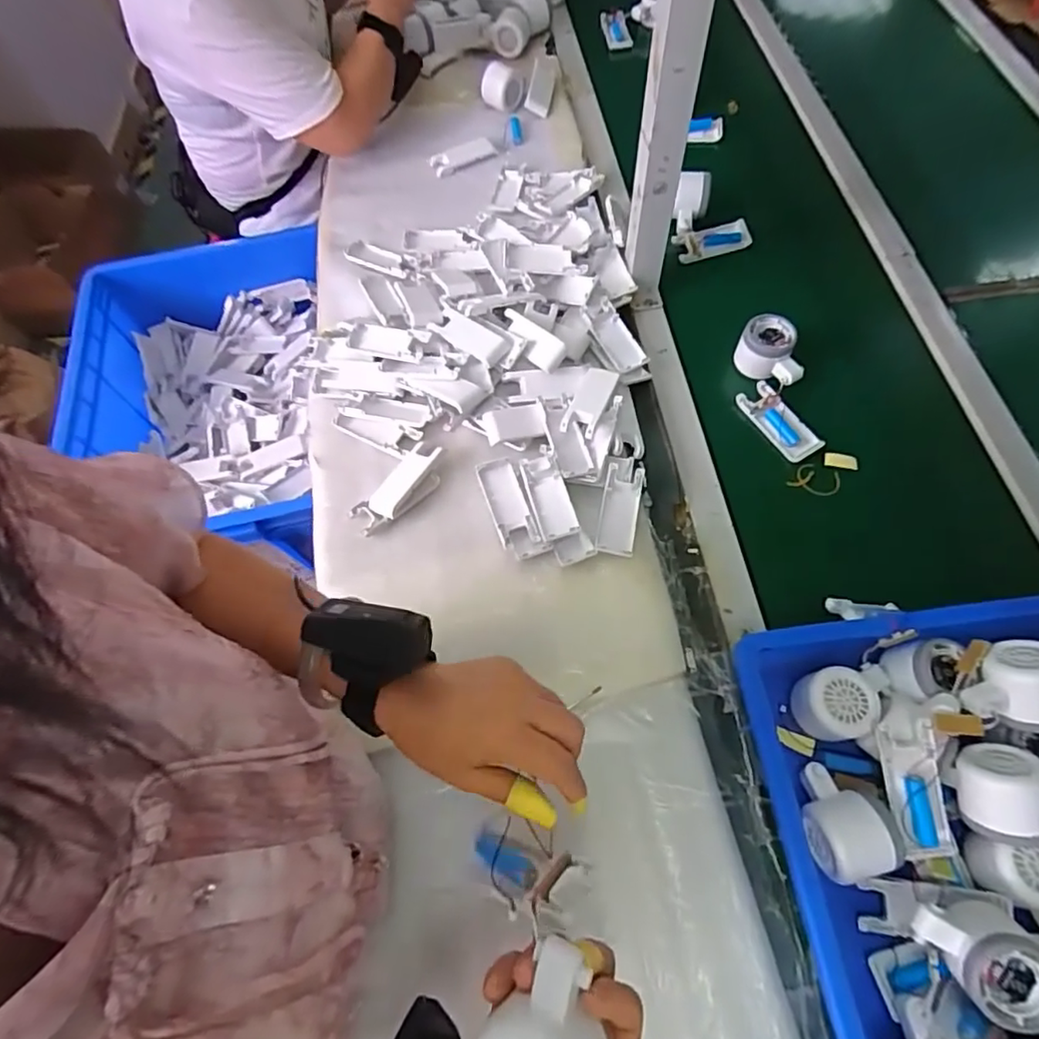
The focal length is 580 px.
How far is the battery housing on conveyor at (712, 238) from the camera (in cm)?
79.0
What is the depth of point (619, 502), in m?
0.604
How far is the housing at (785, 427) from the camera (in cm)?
66.3
